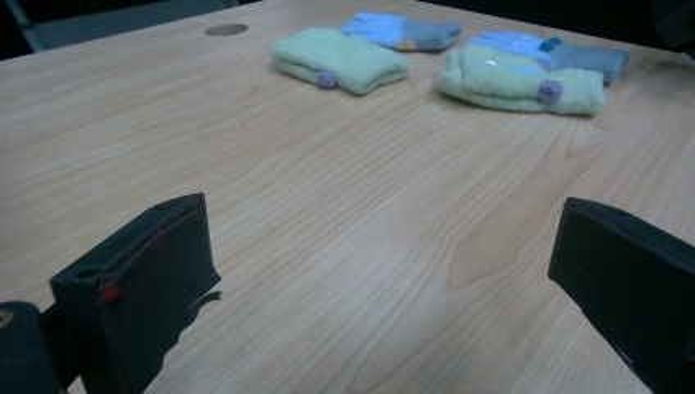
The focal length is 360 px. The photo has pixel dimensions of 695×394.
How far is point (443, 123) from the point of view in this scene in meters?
0.25

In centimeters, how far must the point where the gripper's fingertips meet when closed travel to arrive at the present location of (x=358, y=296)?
4.5

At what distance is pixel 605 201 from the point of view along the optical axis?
0.605ft

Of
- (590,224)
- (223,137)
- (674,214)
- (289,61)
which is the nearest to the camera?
(590,224)

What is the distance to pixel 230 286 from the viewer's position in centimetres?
14.9

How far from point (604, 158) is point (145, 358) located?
0.25 m

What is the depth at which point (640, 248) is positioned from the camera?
6.7 cm

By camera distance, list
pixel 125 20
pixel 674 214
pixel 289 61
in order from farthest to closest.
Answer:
pixel 125 20
pixel 289 61
pixel 674 214

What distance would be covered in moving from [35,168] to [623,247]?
28.9cm

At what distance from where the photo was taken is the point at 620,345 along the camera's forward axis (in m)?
0.07

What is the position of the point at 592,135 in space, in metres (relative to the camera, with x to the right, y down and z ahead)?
(0.162, -0.041, 0.233)

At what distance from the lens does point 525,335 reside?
0.13 m

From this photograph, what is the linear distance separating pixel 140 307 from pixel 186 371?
0.240 ft

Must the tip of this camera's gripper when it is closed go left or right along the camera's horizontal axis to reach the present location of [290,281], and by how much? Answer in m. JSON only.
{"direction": "left", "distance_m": 0.034}

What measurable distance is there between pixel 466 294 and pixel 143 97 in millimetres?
286

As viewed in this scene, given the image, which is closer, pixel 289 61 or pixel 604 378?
pixel 604 378

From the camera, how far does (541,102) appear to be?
0.25 meters

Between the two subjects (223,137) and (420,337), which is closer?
(420,337)

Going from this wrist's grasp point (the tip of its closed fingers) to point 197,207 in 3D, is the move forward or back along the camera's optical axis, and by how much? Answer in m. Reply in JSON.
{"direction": "back", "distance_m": 0.029}

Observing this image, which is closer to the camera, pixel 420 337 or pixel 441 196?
pixel 420 337

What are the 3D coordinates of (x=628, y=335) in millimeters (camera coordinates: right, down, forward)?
(56, 27, 70)

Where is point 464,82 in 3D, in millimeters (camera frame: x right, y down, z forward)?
(83, -81, 253)

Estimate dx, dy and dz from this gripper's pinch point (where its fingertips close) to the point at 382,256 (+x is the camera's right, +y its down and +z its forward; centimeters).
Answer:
(0.6, 1.9, 4.6)

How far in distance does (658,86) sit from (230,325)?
362 mm

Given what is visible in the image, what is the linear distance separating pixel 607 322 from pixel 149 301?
0.09 meters

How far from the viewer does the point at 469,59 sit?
0.873ft

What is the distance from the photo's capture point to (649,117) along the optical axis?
0.25 metres
